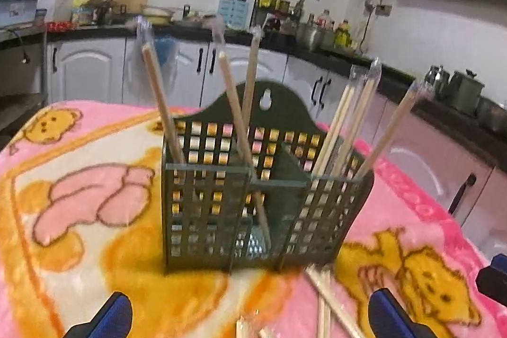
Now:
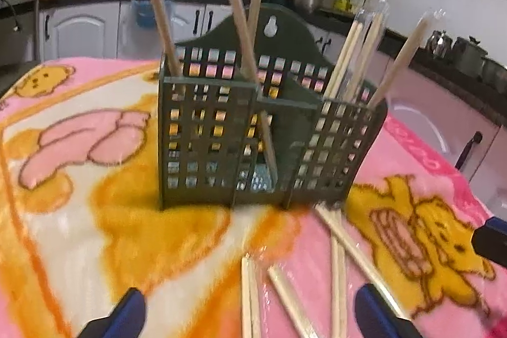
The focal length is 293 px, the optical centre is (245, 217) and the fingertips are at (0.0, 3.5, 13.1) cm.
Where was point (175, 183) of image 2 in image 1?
[178, 253]
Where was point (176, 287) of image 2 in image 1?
out of view
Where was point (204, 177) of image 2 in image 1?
[204, 247]
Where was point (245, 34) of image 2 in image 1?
[239, 120]
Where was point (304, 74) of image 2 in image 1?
[297, 142]
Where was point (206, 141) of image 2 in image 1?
[205, 218]
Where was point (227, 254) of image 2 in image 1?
[224, 316]
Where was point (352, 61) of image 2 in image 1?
[343, 130]
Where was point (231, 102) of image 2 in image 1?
[227, 184]
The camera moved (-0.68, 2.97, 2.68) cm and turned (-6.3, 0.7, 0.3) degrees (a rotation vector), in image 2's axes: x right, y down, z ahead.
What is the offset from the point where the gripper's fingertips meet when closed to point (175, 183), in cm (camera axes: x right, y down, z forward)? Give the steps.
Match in image 1: (178, 253)
Lens distortion: small
Corrected for the turn = (178, 253) rotated by (6.3, -0.7, -0.3) degrees = (175, 221)
Parallax in y = 221 - 183 = 38 px
Pixels from centre = 221 - 217 = 4 px
Depth = (focal length * move down - pixels from centre * move ahead) / parallax = (293 * 2.97 - 4 * 2.68) / 38 = (870.21 - 10.72) / 38 = 859.49 / 38 = 22.6 cm
Right of the camera ~ -5.6 cm
Down from the camera ~ -2.6 cm
From the fingertips = (right, down, depth) - fingertips = (-5.6, -2.6, 22.6) - (0.0, 3.5, 13.1) = (-5.6, -6.1, 9.5) cm
Between the fingers? no
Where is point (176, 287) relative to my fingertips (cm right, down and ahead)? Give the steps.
Match in image 1: out of view, so can't triangulate
Estimated depth ~ 18.1 cm
Right of the camera ~ -4.4 cm
Down from the camera ~ 4.5 cm
From the fingertips = (right, down, depth) - fingertips = (-4.4, 4.5, 18.1) - (0.0, 3.5, 13.1) = (-4.4, 1.0, 5.0) cm
Between the fingers? no
